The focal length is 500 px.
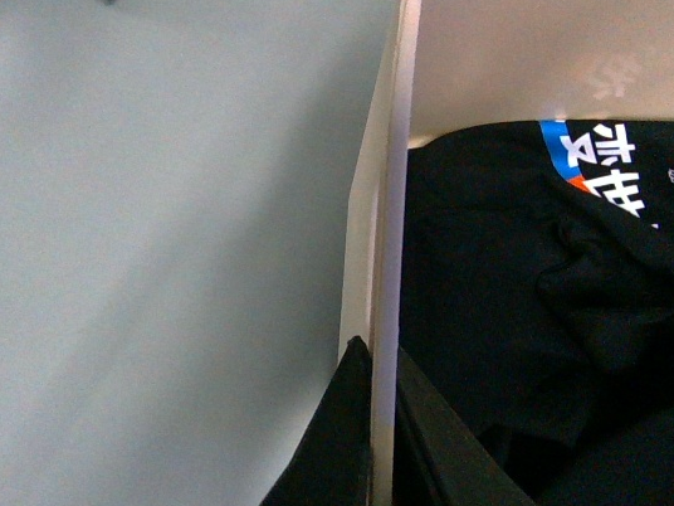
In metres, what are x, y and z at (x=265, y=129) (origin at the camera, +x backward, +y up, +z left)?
(-0.370, 0.091, 0.053)

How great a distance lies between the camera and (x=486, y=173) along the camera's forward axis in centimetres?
27.3

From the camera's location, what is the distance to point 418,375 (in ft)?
0.270

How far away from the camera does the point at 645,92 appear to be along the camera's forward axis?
252 mm

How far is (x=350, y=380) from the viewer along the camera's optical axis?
0.079 metres

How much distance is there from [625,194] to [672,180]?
25 millimetres

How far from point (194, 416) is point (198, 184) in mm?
162

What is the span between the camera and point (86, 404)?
333 millimetres

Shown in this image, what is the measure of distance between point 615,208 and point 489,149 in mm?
73

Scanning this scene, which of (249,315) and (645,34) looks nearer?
(645,34)

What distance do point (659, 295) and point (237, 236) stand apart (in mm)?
259

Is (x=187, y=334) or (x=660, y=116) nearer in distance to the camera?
(x=660, y=116)

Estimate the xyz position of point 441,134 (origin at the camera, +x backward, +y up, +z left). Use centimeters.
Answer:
(-27.8, 6.5, -5.7)

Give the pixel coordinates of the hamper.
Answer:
[404,203]

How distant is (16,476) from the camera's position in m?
0.323

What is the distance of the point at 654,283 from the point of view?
0.266 meters

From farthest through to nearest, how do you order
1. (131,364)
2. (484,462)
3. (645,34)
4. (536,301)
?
(131,364) → (536,301) → (645,34) → (484,462)

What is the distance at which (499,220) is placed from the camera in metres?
0.275
